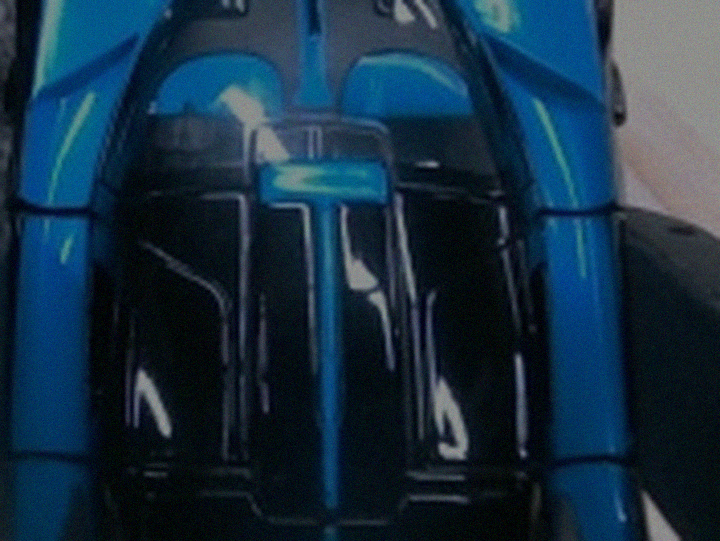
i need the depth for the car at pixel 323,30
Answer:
I'd estimate 8.3 cm.
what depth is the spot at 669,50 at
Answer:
Roughly 23.4 cm from the viewpoint.
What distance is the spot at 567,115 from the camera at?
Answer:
8.4 cm or so.
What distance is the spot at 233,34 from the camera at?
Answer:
Maybe 8.2 cm.
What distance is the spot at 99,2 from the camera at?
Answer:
Depth: 8.1 cm.
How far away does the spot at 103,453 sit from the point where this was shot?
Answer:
About 7.4 cm from the camera.
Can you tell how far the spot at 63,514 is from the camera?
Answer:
Looks like 7.4 cm.
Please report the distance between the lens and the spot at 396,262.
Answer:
I'd say 7.6 cm.
